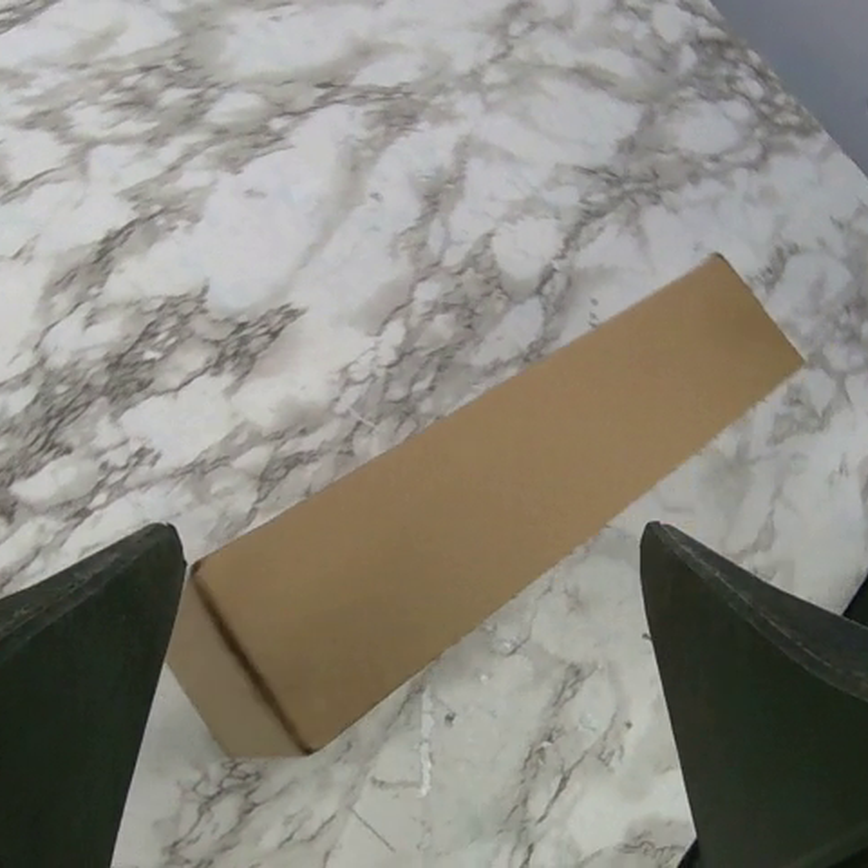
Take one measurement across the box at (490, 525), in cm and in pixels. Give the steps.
Real span ≈ 5.8 cm
Edges: (420, 431), (531, 579)
Apparent span = √((531 − 420)² + (579 − 431)²) = 185 px
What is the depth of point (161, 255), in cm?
44.4
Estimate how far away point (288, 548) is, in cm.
22.8
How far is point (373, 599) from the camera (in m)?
0.229
